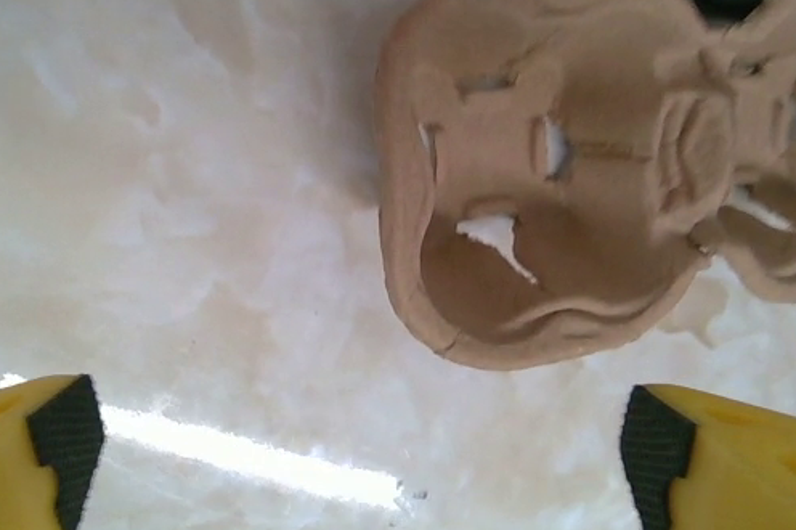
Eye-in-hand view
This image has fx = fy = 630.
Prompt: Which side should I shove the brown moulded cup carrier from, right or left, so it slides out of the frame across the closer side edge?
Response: left

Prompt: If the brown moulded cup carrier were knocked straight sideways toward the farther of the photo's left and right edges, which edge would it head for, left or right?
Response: left

